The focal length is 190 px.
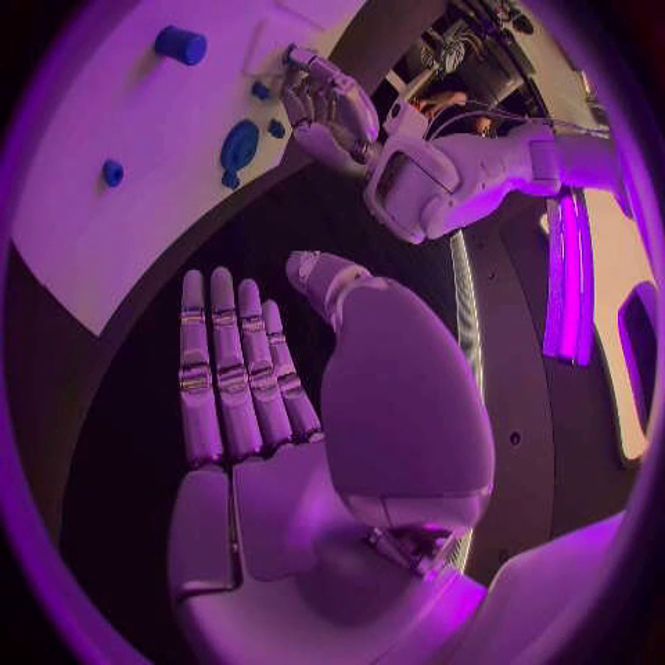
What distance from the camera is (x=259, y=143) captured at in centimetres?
22.1

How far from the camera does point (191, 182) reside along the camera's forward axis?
0.155 metres

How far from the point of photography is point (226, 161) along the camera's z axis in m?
0.174

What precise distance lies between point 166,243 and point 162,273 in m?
0.061

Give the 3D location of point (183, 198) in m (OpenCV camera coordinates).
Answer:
(-0.168, -0.126, 0.159)

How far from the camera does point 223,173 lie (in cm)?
19.9

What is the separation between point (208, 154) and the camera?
149 millimetres

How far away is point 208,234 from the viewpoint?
11.24 inches

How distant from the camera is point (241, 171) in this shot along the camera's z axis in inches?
9.19

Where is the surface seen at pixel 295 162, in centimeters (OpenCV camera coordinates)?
(-8.5, -37.1, 42.7)

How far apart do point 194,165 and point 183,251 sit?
0.135 m

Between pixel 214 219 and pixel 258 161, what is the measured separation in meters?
0.112

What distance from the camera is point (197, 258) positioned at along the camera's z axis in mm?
273

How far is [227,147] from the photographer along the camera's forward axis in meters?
0.162

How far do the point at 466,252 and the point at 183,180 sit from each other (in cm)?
254.0

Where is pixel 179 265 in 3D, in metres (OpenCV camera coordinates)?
(-0.245, -0.089, 0.245)
